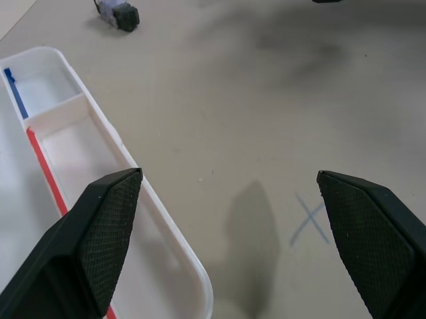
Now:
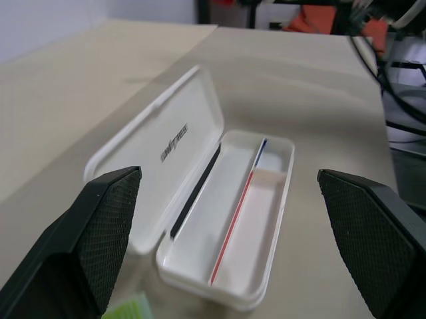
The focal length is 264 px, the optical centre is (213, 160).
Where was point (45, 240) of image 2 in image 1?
on the gripper
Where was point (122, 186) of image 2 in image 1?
on the gripper
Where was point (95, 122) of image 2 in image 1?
out of view
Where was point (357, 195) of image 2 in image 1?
on the gripper
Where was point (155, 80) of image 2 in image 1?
out of view
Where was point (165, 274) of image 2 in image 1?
out of view
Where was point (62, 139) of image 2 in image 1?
out of view
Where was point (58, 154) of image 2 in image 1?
out of view
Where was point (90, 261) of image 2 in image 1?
on the gripper
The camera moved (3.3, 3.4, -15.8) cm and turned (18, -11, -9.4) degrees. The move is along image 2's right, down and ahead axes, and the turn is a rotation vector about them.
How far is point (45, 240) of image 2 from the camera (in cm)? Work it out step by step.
In image 1: it moves with the camera, so can't triangulate
Depth ≈ 5.8 cm
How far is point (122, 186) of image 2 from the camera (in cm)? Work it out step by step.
In image 1: it moves with the camera, so can't triangulate
Depth ≈ 8.3 cm
